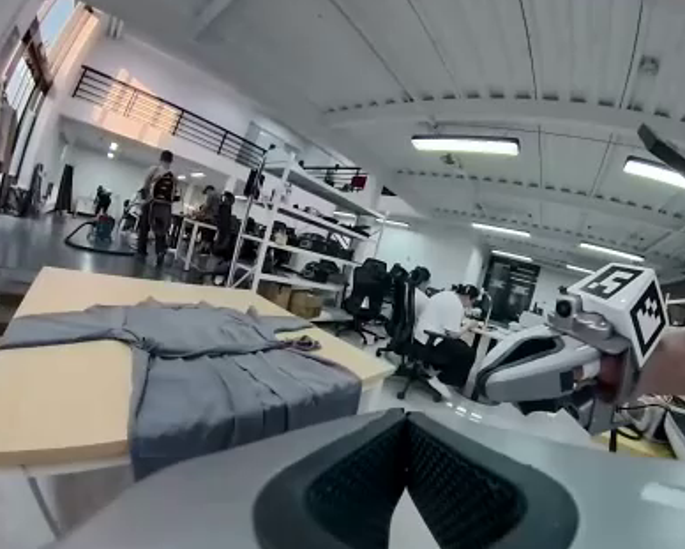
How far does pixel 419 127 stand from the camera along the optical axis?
298.9 cm

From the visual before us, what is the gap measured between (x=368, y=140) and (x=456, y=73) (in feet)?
6.821

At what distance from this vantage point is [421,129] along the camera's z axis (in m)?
3.021

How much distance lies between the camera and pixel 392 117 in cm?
267.9

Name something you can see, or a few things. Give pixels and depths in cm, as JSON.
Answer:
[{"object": "dress", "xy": [202, 368], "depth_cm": 55.4}]

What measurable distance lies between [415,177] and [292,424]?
467.9cm

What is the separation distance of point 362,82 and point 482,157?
6.057 ft

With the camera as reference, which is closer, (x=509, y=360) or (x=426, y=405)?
(x=509, y=360)

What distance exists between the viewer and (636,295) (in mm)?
130

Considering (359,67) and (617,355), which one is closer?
(617,355)

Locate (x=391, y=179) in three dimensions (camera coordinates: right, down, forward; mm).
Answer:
(851, -1770, 4717)

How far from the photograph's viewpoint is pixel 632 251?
10.527 ft

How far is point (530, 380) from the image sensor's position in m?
0.160

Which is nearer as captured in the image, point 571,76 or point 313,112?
point 571,76

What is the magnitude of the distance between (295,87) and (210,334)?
3.327m

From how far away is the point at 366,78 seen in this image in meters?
2.413

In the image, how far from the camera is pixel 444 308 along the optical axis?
226.0cm

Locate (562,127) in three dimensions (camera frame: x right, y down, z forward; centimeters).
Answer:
(202.0, -146.1, 182.4)
